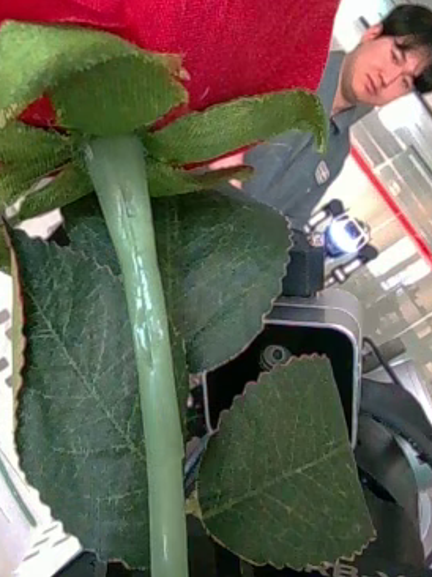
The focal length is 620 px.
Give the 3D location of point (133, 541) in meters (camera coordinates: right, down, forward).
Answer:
(-0.012, 0.035, 0.088)

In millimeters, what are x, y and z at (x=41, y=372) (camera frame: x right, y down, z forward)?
(-26, 12, 90)

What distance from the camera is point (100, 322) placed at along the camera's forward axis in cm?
9.1

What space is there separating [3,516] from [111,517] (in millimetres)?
670

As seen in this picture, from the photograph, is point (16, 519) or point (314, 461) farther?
point (16, 519)

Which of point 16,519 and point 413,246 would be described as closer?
point 16,519

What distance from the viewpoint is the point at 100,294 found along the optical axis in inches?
3.62

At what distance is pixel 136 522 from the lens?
0.088 metres

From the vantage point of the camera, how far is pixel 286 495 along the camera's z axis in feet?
0.329

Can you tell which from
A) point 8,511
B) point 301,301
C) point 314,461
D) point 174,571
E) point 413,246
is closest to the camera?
point 174,571

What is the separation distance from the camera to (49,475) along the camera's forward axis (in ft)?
0.293

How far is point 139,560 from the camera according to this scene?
0.088m

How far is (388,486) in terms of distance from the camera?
0.764ft

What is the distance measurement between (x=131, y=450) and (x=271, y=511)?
26 mm

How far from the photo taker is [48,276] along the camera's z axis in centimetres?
9.3

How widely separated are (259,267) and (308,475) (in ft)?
0.113

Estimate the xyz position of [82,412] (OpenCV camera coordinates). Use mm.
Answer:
(-19, 18, 89)

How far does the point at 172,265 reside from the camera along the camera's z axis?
0.322ft

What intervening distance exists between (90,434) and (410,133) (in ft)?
19.343

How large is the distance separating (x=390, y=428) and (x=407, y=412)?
0.042 feet

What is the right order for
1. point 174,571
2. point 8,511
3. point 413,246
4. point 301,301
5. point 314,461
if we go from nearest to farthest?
point 174,571
point 314,461
point 301,301
point 8,511
point 413,246

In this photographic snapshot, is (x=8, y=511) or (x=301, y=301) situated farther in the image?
(x=8, y=511)
